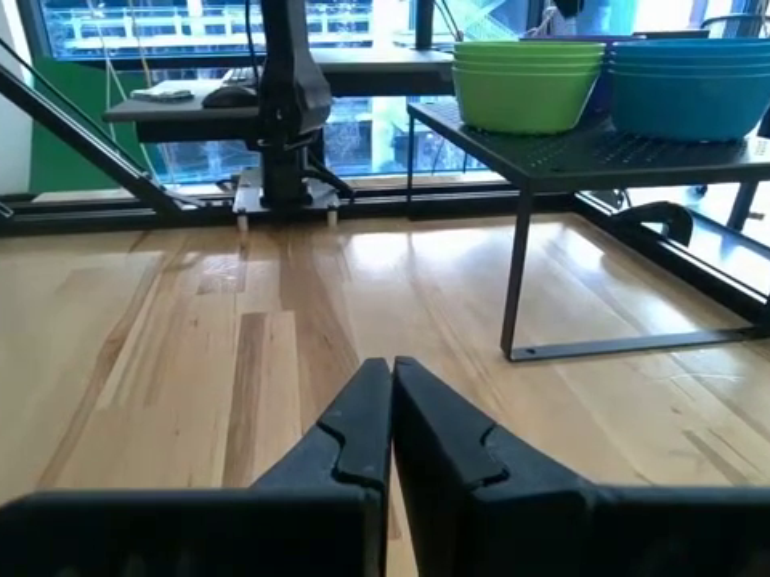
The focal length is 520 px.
How wide does the hand have to open to take the blue bowl at 690,109 (centimetres)? Roughly is fine.
4cm

I want to know how far the green bowl at 512,103 is from the blue bowl at 690,109. I need it in centimetres. Roughly is fine.
12cm

